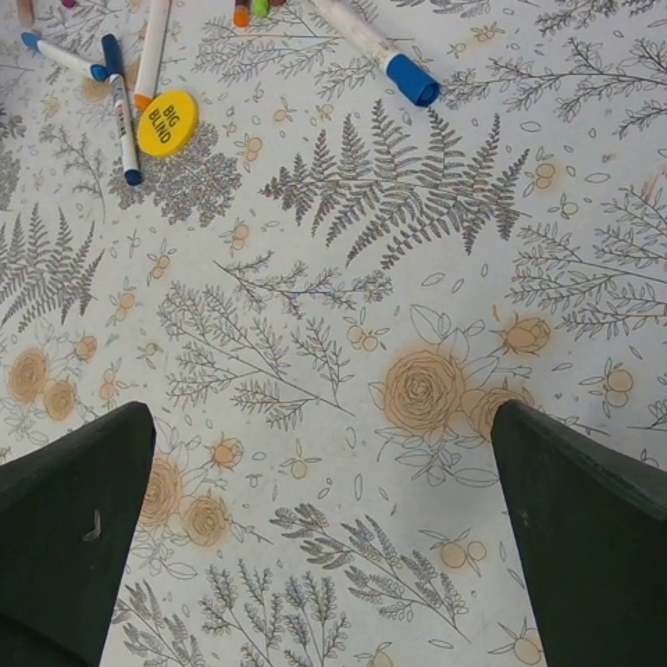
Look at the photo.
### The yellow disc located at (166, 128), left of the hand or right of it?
left

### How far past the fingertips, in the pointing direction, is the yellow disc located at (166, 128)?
29.8 cm

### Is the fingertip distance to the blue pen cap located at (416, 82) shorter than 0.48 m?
yes

